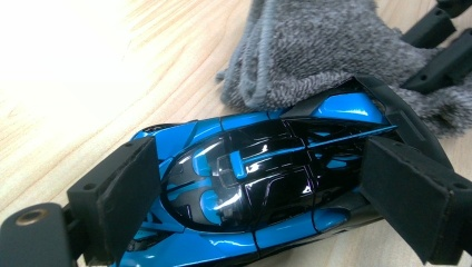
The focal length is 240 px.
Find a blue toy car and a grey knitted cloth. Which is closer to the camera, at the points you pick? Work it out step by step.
Blue toy car: at (259, 169), depth ≈ 9.4 cm
Grey knitted cloth: at (313, 41), depth ≈ 11.8 cm
Comparison: 9.4 < 11.8
Answer: blue toy car
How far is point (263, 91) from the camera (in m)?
0.12
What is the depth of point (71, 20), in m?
0.19
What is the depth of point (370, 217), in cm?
10.0
